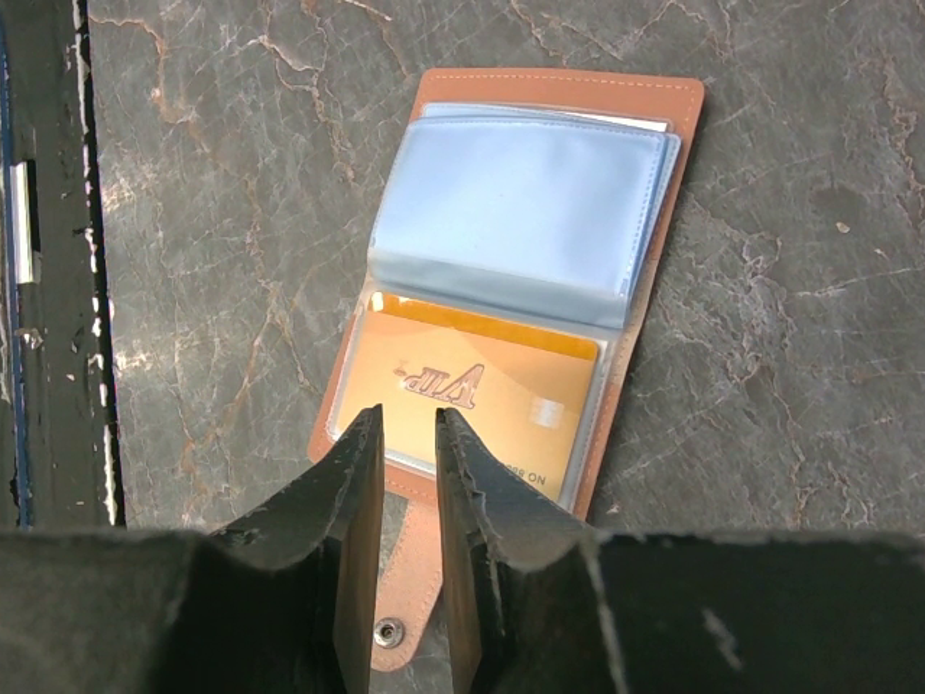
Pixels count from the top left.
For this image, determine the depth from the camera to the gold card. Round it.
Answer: 22 cm.
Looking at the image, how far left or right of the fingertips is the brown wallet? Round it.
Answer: 6 cm to the right.
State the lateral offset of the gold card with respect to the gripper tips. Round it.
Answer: 1 cm to the right.
